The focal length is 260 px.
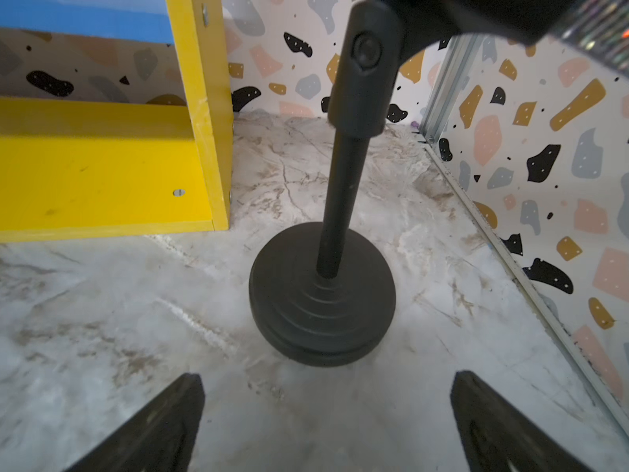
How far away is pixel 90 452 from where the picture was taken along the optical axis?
65 millimetres

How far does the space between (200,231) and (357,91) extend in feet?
0.602

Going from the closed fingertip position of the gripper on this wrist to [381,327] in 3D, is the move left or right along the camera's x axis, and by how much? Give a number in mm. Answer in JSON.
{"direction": "right", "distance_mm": 39}

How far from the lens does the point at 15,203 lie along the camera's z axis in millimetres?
220

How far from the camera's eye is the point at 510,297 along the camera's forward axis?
22.2 cm

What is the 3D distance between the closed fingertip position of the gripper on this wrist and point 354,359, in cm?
8.1

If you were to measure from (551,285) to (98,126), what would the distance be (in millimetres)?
518

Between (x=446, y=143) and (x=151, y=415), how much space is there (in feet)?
1.617

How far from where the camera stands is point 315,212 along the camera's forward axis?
264 mm

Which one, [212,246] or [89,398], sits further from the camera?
[212,246]

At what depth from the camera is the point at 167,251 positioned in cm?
21.6

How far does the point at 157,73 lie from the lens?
379 mm

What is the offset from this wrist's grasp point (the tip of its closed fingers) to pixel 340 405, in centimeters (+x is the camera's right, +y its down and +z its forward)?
(1.0, 4.4, 6.3)

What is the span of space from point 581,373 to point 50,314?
369 millimetres

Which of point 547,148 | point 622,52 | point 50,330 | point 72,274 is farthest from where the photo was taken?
point 547,148

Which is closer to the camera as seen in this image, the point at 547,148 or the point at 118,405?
the point at 118,405

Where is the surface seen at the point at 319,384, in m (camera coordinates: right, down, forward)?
(0.004, 0.086, 0.165)

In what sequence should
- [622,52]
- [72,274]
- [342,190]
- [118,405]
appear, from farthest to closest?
[72,274] → [118,405] → [342,190] → [622,52]

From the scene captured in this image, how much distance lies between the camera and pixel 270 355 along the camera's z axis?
0.568 feet

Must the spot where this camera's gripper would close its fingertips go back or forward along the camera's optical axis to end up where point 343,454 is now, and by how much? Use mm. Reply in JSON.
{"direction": "forward", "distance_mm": 48}

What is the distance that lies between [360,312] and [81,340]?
0.174 meters

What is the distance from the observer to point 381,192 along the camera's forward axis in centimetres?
29.9

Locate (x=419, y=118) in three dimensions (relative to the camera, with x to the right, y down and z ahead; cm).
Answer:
(18.8, -19.6, 46.1)

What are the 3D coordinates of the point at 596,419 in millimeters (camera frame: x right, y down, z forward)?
(188, 114, 166)

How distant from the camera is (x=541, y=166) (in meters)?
0.282

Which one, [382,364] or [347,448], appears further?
[382,364]

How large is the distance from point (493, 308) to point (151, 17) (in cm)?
28.8
